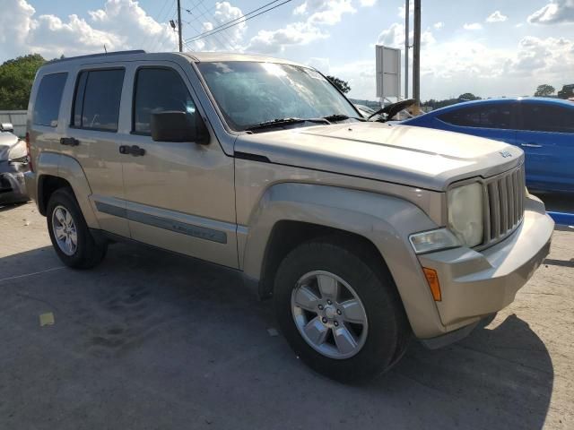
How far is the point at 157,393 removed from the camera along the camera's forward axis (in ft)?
9.62

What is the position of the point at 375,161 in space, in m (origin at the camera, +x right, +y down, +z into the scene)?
(0.48, -0.29, 2.69)

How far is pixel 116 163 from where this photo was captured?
4.17m

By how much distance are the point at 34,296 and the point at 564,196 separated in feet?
25.3

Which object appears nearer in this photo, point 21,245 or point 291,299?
point 291,299

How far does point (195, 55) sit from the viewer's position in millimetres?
3766

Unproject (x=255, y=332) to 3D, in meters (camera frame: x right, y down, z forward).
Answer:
(-0.23, 0.87, 3.68)

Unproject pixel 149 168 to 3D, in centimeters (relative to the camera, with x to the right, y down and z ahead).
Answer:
(-107, -36, 386)

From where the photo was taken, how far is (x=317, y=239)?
114 inches

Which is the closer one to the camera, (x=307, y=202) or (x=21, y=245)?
(x=307, y=202)

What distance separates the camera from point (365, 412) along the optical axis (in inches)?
107

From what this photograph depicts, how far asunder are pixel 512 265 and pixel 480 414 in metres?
0.82

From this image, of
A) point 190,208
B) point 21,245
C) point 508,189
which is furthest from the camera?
point 21,245

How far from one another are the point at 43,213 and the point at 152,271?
57.6 inches

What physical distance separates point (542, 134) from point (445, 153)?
5034 mm

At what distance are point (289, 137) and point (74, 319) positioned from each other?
7.55ft

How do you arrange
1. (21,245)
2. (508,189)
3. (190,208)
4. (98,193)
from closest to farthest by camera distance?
(508,189) < (190,208) < (98,193) < (21,245)

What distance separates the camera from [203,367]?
3199 millimetres

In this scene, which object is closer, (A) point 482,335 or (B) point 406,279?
(B) point 406,279

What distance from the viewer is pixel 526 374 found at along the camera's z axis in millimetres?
3010

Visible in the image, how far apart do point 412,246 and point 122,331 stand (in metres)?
2.36

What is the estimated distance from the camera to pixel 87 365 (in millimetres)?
3254

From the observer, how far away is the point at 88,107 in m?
4.55
